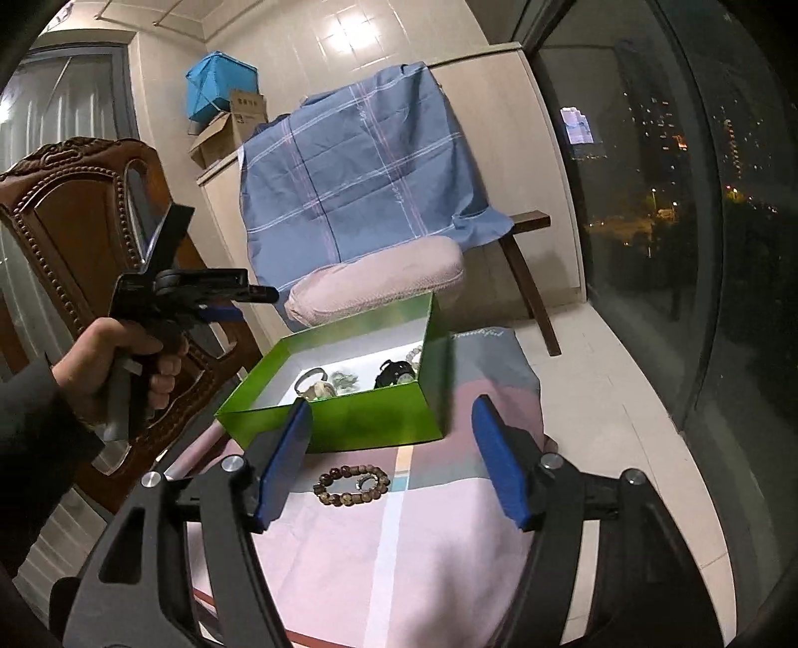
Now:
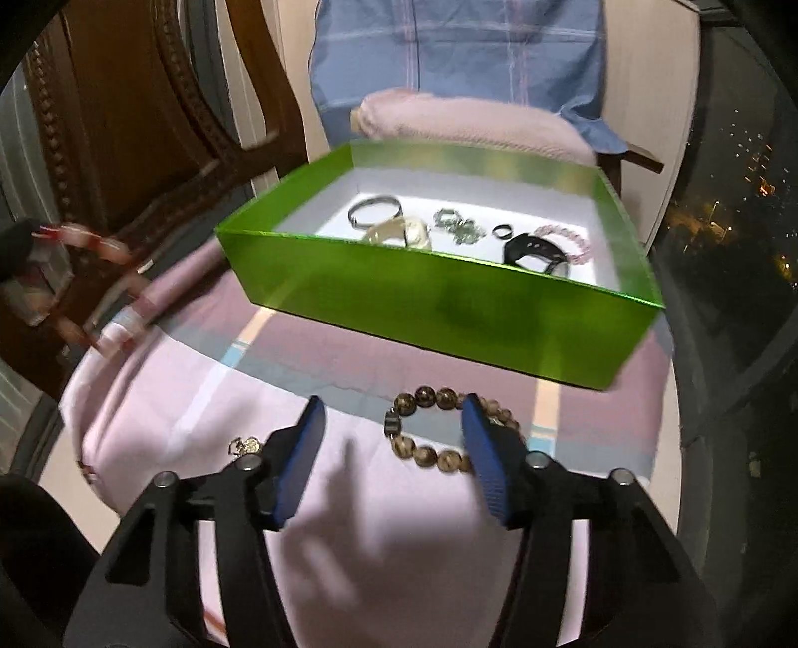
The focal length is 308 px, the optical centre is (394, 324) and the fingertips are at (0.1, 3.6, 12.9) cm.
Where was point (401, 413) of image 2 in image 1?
[324, 484]
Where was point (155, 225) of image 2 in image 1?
[178, 416]
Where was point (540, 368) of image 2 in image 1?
[401, 440]
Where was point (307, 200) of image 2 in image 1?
[268, 383]
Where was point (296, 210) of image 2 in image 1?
[263, 390]
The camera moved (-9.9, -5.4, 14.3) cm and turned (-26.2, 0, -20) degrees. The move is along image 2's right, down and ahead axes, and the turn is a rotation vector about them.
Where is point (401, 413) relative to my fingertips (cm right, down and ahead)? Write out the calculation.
Match in image 1: (324, 484)
Lens distortion: too large to triangulate
Depth ≈ 15.9 cm
Right of the camera ≈ 0.4 cm
Down from the camera ≈ 4.8 cm
Offset = (right, down, depth) − fingertips = (0.4, 4.8, 15.9) − (0.1, 3.6, 12.9) = (0.3, 1.2, 3.0) cm
Between the fingers? no
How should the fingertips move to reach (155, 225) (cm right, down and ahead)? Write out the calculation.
Match in image 1: (178, 416)
Lens distortion: too large to triangulate
Depth ≈ 20.0 cm
Right of the camera ≈ -21.2 cm
Down from the camera ≈ -8.7 cm
Offset = (right, down, depth) − fingertips = (-21.2, -8.7, 20.0) − (0.1, 3.6, 12.9) = (-21.3, -12.3, 7.1) cm
Between the fingers? no
